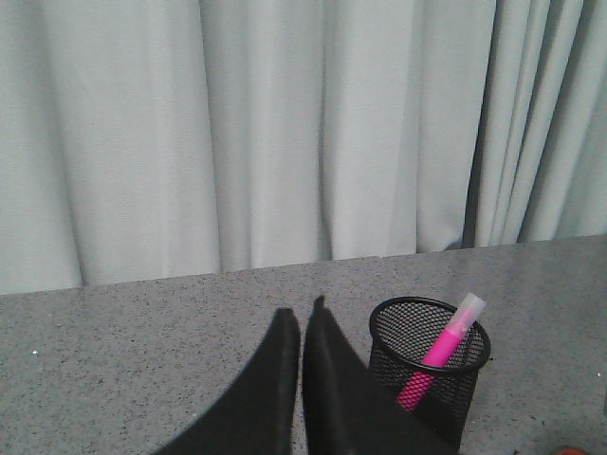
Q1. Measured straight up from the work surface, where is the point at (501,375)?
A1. 0.0 in

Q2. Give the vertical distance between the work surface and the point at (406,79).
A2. 9.6 in

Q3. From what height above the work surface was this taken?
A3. 12.3 in

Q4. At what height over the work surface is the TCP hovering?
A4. 9.3 in

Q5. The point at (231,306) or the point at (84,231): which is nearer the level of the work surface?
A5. the point at (231,306)

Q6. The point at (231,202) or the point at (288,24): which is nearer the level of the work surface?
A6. the point at (231,202)

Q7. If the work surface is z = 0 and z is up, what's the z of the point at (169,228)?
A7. 2.7 in

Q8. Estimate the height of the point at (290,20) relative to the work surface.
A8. 11.8 in

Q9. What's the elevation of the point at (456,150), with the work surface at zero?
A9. 5.7 in

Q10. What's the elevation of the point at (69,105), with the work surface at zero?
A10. 7.9 in

